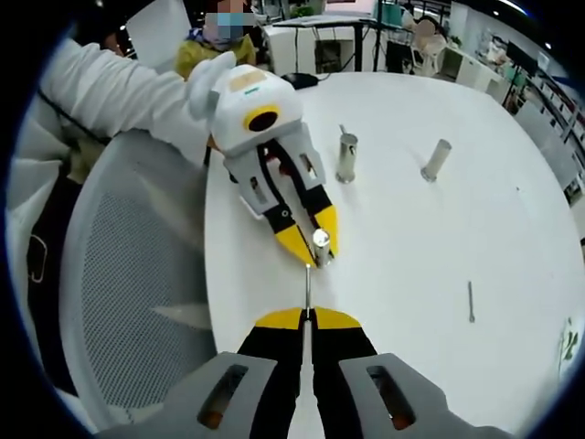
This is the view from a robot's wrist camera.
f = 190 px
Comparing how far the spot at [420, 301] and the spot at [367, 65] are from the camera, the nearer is the spot at [420, 301].
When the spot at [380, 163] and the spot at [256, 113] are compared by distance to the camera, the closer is the spot at [256, 113].
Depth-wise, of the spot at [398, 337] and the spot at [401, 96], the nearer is the spot at [398, 337].
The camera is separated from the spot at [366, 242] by 20 centimeters.
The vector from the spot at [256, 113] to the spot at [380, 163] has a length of 20 centimeters.
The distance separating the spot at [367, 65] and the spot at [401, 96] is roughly 162 centimeters.
